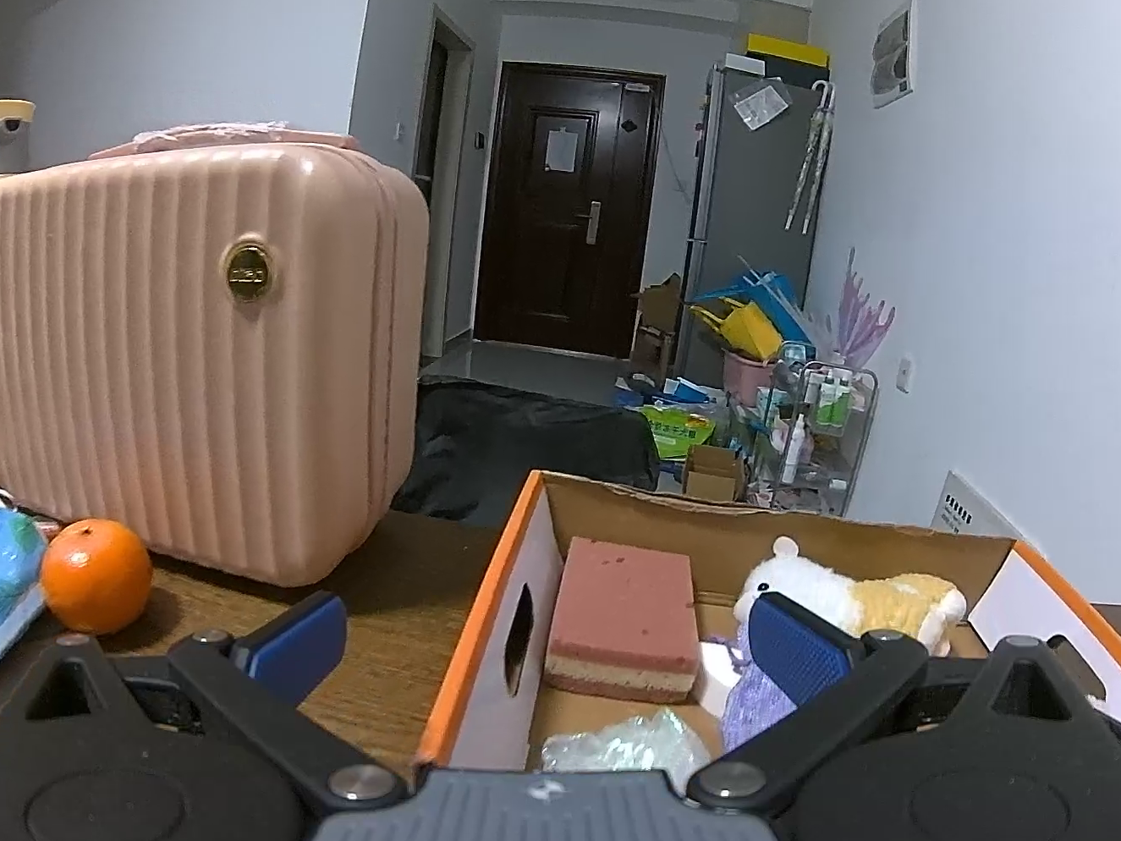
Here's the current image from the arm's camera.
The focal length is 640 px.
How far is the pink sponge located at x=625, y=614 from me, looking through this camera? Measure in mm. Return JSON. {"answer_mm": 300}
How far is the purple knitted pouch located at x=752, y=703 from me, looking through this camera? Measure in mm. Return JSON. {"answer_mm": 251}
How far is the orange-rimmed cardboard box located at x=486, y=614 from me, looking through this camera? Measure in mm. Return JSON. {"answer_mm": 223}
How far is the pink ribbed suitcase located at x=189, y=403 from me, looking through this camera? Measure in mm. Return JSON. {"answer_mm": 281}
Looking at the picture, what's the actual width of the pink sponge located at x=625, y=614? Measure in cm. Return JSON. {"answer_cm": 7.0}
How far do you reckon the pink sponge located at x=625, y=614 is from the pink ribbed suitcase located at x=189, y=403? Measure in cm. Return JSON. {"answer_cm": 24.1}
